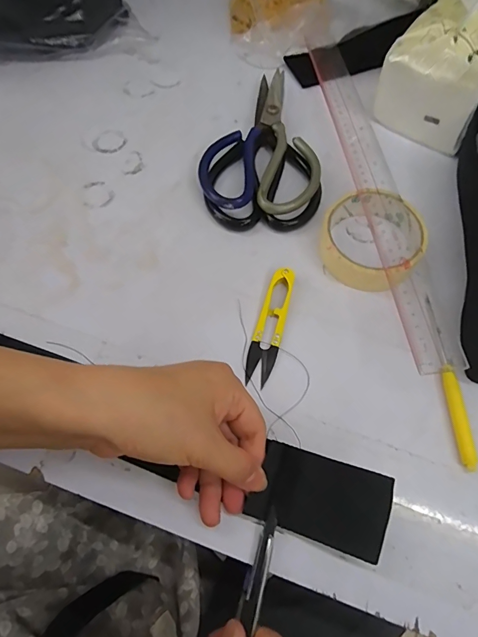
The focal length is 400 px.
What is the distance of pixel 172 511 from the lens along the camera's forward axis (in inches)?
10.23

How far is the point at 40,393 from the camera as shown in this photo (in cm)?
19.9

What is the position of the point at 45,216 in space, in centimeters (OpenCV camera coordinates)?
(-17.3, -9.0, 38.3)

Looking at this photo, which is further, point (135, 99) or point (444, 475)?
point (135, 99)

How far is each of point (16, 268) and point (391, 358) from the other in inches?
12.74

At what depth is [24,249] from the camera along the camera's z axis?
0.37 m

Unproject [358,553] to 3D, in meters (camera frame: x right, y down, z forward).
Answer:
(0.073, 0.143, 0.225)

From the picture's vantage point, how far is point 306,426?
0.28 m

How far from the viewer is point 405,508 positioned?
255 mm

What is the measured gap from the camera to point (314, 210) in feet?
1.22

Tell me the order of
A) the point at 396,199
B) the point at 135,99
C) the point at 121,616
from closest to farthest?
the point at 396,199 → the point at 121,616 → the point at 135,99

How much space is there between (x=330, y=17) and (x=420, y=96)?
0.17 metres

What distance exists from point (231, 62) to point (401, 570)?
1.745 feet

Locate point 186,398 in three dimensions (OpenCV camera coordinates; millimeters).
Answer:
(-28, 45, 216)

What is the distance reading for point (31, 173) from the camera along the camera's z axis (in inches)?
16.45

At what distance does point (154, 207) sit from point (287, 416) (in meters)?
0.23

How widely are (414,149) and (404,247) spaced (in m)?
0.15

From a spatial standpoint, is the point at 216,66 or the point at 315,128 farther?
the point at 216,66

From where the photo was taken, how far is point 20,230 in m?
0.38

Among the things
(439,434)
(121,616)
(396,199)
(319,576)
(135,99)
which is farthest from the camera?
(135,99)

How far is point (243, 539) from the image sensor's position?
0.824 ft

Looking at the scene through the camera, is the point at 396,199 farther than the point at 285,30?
No

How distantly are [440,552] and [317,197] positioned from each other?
0.990ft
